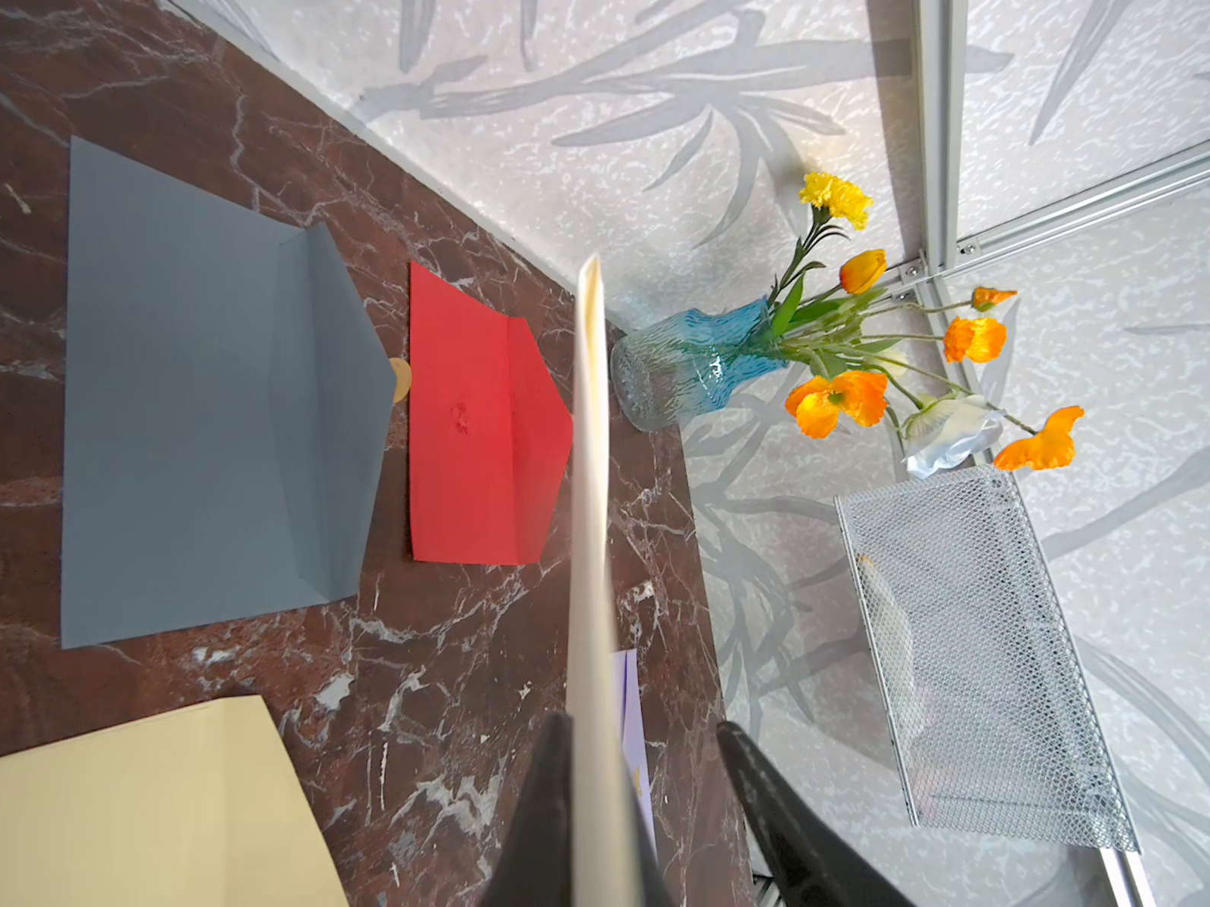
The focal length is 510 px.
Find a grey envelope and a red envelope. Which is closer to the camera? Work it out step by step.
Grey envelope: pixel (231, 379), depth ≈ 27.3 cm
Red envelope: pixel (488, 410), depth ≈ 43.8 cm
Compare the depths: 27.3 < 43.8
Answer: grey envelope
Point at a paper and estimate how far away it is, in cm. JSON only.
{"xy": [156, 810], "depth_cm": 21.1}
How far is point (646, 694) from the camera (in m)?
0.543
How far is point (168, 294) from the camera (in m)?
0.258
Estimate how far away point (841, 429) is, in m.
0.757
